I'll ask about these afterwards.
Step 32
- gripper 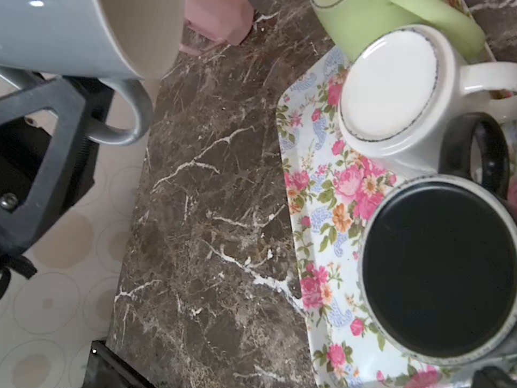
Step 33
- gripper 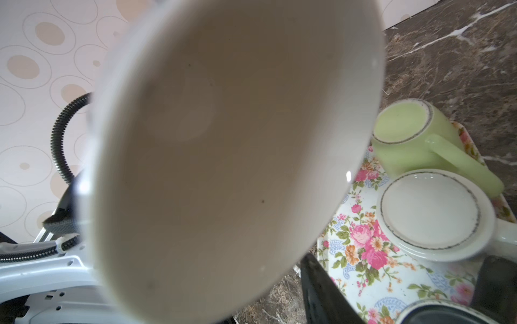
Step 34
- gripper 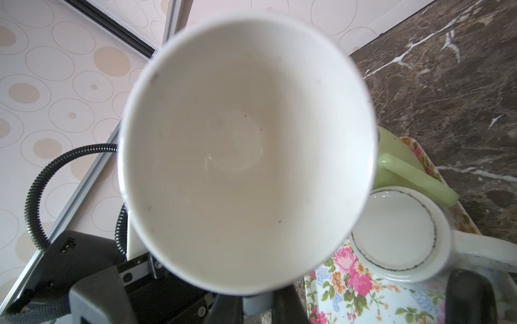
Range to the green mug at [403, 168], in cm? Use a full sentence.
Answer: In this image, the depth of the green mug at [403, 168] is roughly 18.3 centimeters.
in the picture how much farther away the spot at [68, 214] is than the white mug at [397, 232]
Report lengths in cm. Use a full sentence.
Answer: The spot at [68, 214] sits deeper in the scene than the white mug at [397, 232], by 35.7 centimeters.
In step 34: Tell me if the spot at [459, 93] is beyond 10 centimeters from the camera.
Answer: Yes.
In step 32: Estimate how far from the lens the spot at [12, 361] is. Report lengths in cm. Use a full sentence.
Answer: Along the camera's viewing axis, the spot at [12, 361] is 69.4 centimeters out.
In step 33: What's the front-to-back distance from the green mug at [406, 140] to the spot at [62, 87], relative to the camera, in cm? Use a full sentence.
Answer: The depth of the spot at [62, 87] exceeds that of the green mug at [406, 140] by 33.8 centimeters.
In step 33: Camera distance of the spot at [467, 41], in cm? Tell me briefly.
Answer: The spot at [467, 41] sits 28.3 centimeters from the camera.
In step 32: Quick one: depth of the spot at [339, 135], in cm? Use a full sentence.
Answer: The range from the camera to the spot at [339, 135] is 34.7 centimeters.
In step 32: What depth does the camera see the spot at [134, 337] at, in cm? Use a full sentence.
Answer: The distance between the lens and the spot at [134, 337] is 63.0 centimeters.
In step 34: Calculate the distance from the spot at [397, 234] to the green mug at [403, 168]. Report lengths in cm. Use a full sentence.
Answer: The vector from the spot at [397, 234] to the green mug at [403, 168] has a length of 6.2 centimeters.
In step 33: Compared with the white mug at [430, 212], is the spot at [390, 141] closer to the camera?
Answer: No.
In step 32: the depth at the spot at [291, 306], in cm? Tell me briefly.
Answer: The scene depth at the spot at [291, 306] is 35.8 centimeters.
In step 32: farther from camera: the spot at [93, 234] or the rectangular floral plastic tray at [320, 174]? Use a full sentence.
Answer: Ranking the spot at [93, 234] and the rectangular floral plastic tray at [320, 174] by depth, the farther comes out as the spot at [93, 234].
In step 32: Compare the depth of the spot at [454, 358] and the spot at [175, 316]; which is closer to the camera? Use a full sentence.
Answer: Depth-wise, of the spot at [454, 358] and the spot at [175, 316], the nearer is the spot at [454, 358].
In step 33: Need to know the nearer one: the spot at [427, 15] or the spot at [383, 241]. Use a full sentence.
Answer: For the spot at [427, 15] versus the spot at [383, 241], closer to the camera is the spot at [383, 241].
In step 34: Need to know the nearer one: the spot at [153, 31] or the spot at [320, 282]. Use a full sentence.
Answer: Between the spot at [320, 282] and the spot at [153, 31], the nearer to the camera turns out to be the spot at [320, 282].
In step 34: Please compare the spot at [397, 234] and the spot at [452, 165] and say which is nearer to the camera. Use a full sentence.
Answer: When the spot at [397, 234] and the spot at [452, 165] are compared by distance to the camera, the closer is the spot at [397, 234].
